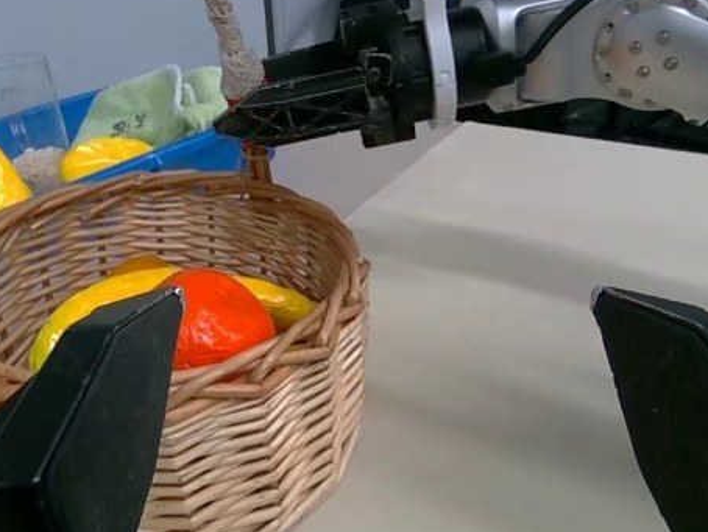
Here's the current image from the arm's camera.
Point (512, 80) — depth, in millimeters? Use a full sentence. Point (512, 80) has a depth from the camera of 286 mm.
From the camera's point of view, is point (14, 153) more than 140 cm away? No
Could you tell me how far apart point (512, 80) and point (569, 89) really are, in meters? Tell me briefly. Straight-line distance, point (512, 80) to point (569, 89): 0.027 m.
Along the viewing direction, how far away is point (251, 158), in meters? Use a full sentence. Point (251, 158) has a depth from the camera of 0.331 m.
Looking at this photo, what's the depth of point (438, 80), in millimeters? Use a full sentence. From the viewpoint of this photo, point (438, 80) is 270 mm away.
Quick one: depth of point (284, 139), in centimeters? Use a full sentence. From where the picture was taken, point (284, 139) is about 30.3 cm away.
